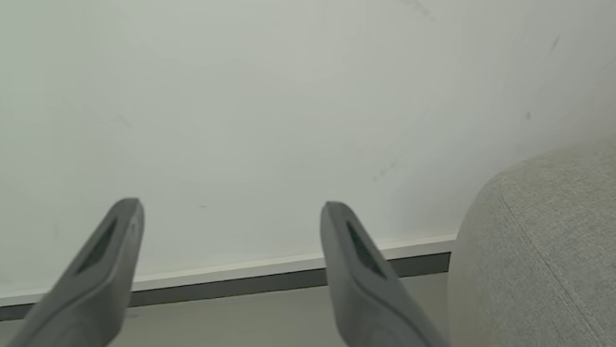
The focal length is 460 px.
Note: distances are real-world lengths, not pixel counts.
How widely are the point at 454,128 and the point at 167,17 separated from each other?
0.413 meters

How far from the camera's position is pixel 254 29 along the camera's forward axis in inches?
22.86

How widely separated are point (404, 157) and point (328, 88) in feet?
0.502

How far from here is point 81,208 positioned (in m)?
0.713

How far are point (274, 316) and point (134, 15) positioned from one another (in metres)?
0.516

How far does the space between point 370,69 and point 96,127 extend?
40.1 cm

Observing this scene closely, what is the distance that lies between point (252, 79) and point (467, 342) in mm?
402

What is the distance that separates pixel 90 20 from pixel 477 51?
50.1cm

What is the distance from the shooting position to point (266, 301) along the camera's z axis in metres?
0.790

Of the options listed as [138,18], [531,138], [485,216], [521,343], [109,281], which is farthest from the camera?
[531,138]

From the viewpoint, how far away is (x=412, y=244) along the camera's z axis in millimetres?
750

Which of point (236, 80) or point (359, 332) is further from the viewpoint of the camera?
point (236, 80)

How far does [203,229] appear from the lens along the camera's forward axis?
0.739 metres

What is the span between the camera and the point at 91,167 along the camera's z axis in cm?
67.5

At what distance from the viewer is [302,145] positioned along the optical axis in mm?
664

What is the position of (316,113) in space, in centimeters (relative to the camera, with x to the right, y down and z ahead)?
(0.9, -8.4, 64.0)

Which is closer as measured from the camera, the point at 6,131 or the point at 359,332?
the point at 359,332

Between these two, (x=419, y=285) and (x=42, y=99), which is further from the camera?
(x=419, y=285)

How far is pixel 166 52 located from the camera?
59.1 cm

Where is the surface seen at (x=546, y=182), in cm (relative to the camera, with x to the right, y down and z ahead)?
(18.5, 0.8, 38.7)

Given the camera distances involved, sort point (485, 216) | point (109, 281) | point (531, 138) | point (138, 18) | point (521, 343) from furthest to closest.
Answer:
point (531, 138), point (138, 18), point (485, 216), point (521, 343), point (109, 281)

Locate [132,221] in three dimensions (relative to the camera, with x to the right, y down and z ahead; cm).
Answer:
(-3.8, 1.0, 9.2)

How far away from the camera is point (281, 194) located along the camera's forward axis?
2.320 feet
